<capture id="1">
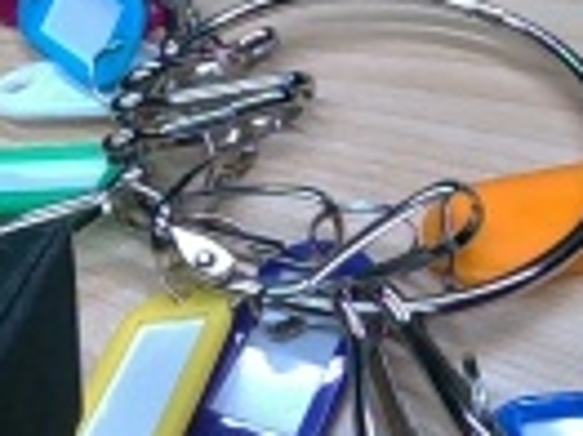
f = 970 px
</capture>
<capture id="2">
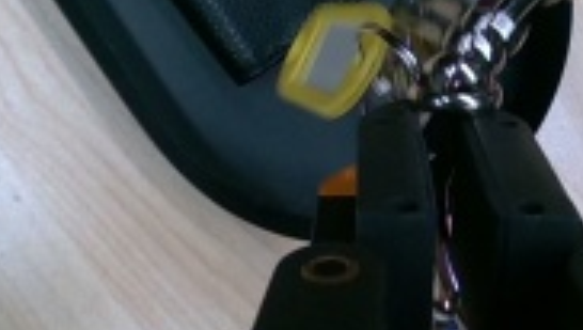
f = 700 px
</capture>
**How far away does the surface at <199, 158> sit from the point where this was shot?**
252 millimeters

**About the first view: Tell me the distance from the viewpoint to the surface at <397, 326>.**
142 millimeters

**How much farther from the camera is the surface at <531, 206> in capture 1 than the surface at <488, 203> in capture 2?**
81 millimeters

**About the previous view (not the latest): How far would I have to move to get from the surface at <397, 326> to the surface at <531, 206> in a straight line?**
36 millimeters

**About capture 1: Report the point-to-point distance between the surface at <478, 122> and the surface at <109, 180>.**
70 millimeters

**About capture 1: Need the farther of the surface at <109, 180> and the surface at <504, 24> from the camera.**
the surface at <504, 24>

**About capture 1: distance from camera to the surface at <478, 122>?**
184 millimeters

